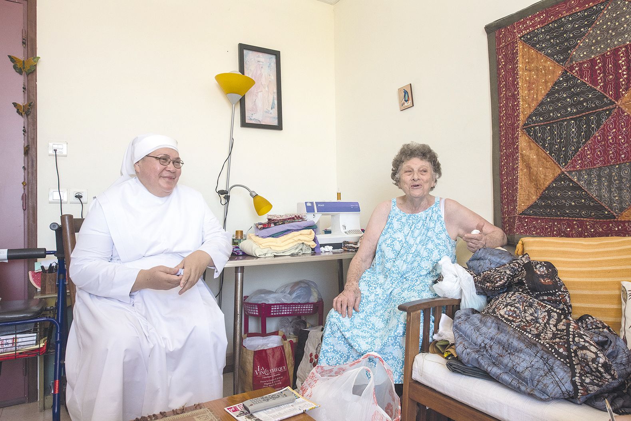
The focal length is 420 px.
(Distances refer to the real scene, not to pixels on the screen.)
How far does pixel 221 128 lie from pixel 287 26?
103 cm

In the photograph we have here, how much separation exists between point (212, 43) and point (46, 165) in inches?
54.2

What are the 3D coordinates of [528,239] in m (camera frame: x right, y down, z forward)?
(0.91, 0.12, 1.81)

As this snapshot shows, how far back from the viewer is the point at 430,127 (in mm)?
2594

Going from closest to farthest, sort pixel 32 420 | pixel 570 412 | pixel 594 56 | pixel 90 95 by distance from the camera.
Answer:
pixel 570 412 < pixel 594 56 < pixel 32 420 < pixel 90 95

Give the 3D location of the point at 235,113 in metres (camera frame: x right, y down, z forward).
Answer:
(-0.58, -0.72, 3.12)

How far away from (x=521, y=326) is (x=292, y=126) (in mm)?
2425

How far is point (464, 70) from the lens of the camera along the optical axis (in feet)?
7.80

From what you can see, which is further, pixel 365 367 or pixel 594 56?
pixel 594 56

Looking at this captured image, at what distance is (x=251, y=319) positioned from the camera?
3074 millimetres

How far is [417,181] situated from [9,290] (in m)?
2.36

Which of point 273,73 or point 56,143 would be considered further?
point 273,73

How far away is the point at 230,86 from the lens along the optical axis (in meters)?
2.83

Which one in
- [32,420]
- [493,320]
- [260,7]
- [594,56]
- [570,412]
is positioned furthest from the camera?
[260,7]

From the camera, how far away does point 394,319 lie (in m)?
1.83

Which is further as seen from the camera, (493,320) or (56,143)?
(56,143)

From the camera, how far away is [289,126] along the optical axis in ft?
11.0

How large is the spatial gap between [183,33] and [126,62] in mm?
455

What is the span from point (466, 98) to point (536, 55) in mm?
431

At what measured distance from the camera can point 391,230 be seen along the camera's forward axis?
211 cm

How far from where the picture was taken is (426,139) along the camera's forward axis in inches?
104

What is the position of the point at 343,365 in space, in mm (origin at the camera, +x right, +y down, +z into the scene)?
(104, 568, 1555)

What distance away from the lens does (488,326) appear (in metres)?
1.38
